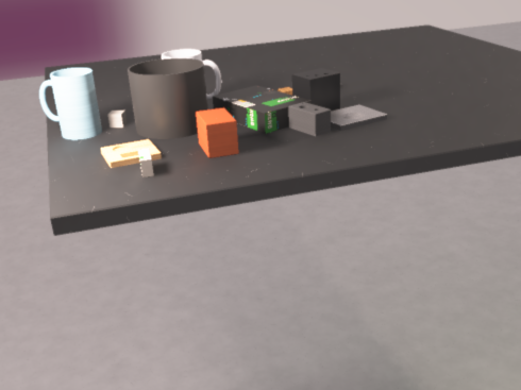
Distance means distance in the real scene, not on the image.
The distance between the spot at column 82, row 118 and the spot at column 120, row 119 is 8.3 cm.
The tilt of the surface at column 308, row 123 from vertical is 0 deg.
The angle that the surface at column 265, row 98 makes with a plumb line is 90 deg.
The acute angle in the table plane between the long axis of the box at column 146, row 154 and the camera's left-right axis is 77 deg.
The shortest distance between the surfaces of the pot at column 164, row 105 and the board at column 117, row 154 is 3.4 cm.
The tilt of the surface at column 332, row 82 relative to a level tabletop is 90 deg.
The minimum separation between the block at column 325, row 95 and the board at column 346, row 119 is 2.3 cm.
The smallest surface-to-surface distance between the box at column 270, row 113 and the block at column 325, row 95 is 1.4 cm.
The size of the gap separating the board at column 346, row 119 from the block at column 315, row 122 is 1.7 cm.
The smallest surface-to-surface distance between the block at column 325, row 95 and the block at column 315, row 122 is 4.2 cm.
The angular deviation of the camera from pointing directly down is 66 deg.
